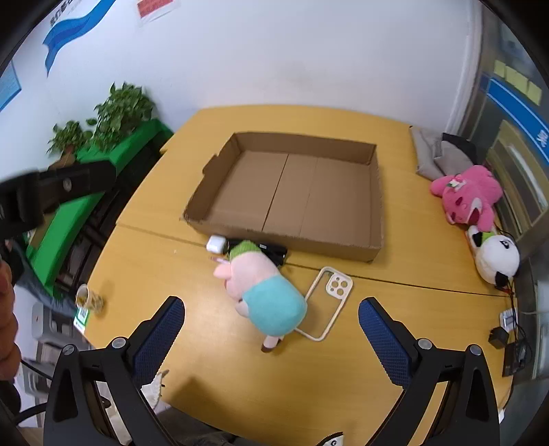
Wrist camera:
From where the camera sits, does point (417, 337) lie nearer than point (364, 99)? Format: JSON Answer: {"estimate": true}
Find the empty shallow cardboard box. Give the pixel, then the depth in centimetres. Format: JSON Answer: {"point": [295, 192], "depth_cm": 54.7}
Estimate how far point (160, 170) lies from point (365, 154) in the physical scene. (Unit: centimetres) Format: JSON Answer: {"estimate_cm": 72.2}
